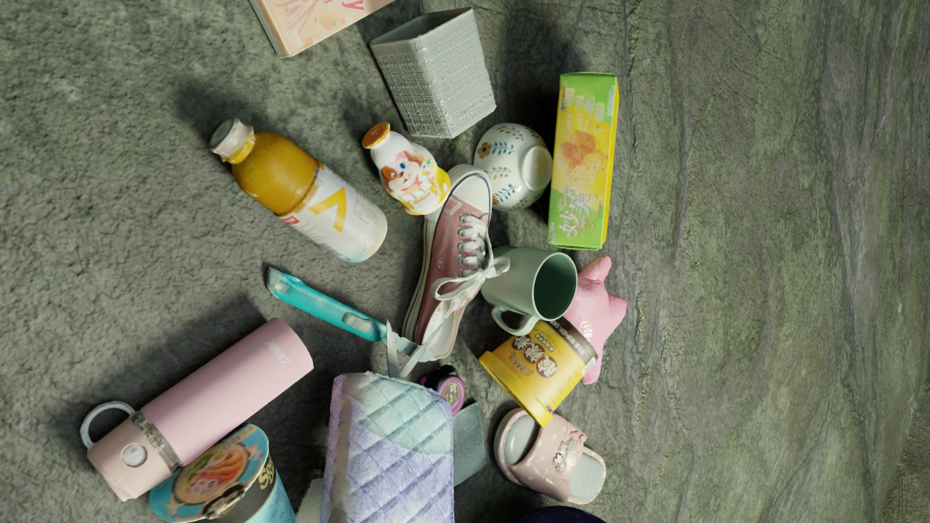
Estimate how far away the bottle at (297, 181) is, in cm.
64.7
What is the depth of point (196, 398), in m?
0.581
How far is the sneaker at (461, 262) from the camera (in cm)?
78.1
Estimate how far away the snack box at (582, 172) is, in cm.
86.2
